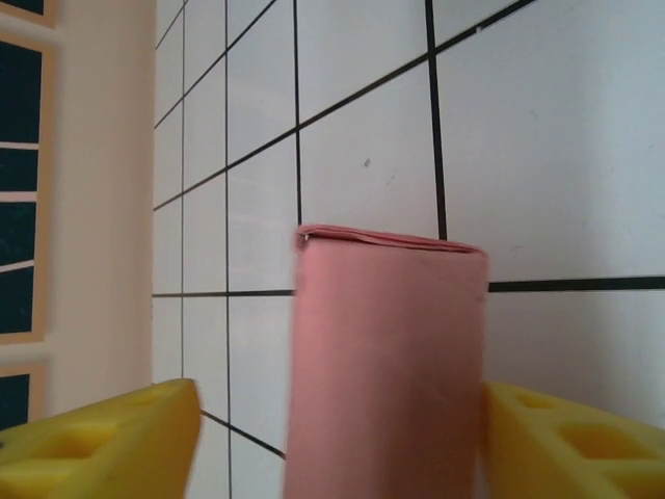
How far does the point at (258, 353) lie from the point of view of this shot? [centimetres] No need to be exact.
Answer: 28
Farther one, the point at (188, 283) or the point at (344, 444)?
Answer: point at (188, 283)
Checking: how far is the point at (212, 476) from my camera right now? [centimetres] No need to be exact.
Answer: 33
How much distance separates the camera from the pink box near (389, 355)? [centimetres] No need to be exact.
Answer: 9
Distance of the point at (552, 456) from the lens? [centimetres] No need to be exact.
Answer: 6
By how much does the camera's distance to the point at (145, 47) exceed its distance to the point at (203, 445)? [centimetres] No need to be exact.
Answer: 17
Now find how far the point at (203, 445) is from the pink box near (389, 355). [centimetres] No need to be exact.
Answer: 32
Measure how far the point at (344, 444) and the point at (258, 353) are from each other. [centimetres] No need to be exact.
Answer: 21
